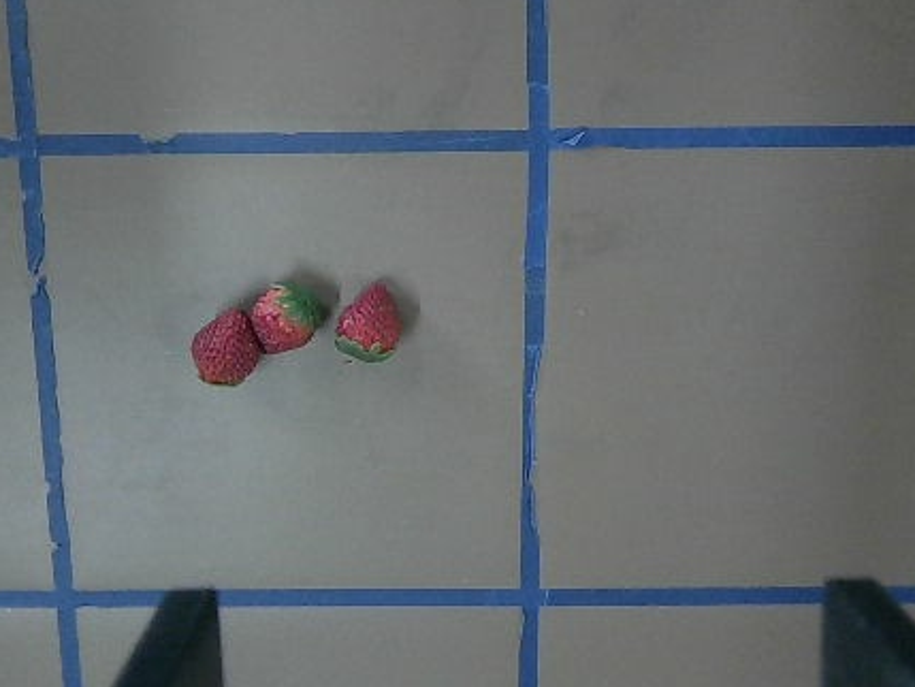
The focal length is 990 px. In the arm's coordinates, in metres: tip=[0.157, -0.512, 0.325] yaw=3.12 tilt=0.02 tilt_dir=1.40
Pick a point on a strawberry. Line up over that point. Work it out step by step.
Strawberry: pixel (367, 327)
Going straight down, the gripper lands at: (474, 284)
Error right in the image ≈ -0.050 m
Error up in the image ≈ -0.015 m
Image right, in the arm's axes = (cos(yaw), sin(yaw)) = (cos(3.12), sin(3.12)) = (-1.000, 0.022)
Image up, in the arm's axes = (-sin(yaw), cos(yaw)) = (-0.022, -1.000)
Move = error right × image right + error up × image up = -0.050 × (-1.000, 0.022) + (-0.015) × (-0.022, -1.000) = (0.050, 0.014) m
Target = tip + move = (0.157, -0.512) + (0.050, 0.014) = (0.207, -0.498) m
Length of the move = √(0.050² + 0.014²) = 0.052 m
Lined up before the move (within 0.02 m)? 0.052 ≥ 0.02, so no
